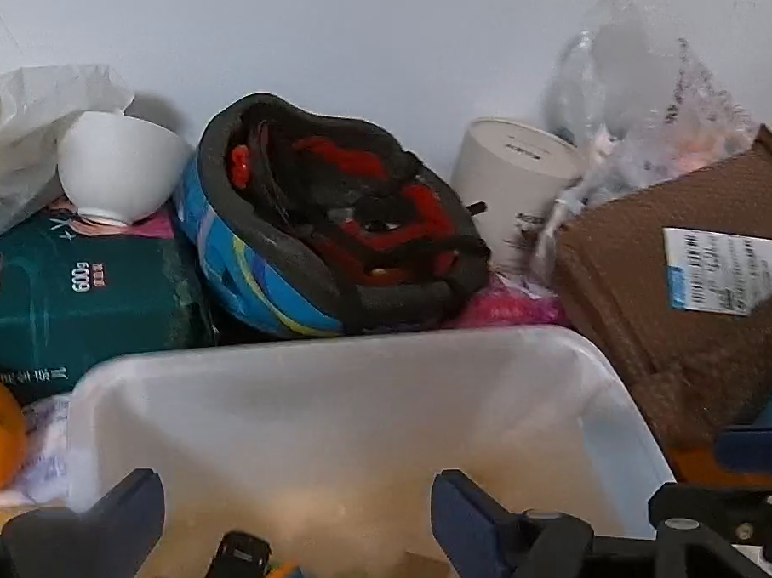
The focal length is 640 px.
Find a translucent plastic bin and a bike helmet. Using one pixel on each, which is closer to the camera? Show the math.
Translucent plastic bin: pixel (349, 391), depth ~ 30.7 cm
Bike helmet: pixel (340, 229), depth ~ 55.8 cm
Compare the depths: 30.7 < 55.8
Closer to the camera: translucent plastic bin
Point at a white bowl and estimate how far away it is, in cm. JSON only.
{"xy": [115, 174], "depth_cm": 40.1}
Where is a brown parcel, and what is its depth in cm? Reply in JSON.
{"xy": [715, 280], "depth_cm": 38.8}
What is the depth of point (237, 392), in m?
0.28
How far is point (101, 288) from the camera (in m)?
0.39
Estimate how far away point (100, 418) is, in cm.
24.7
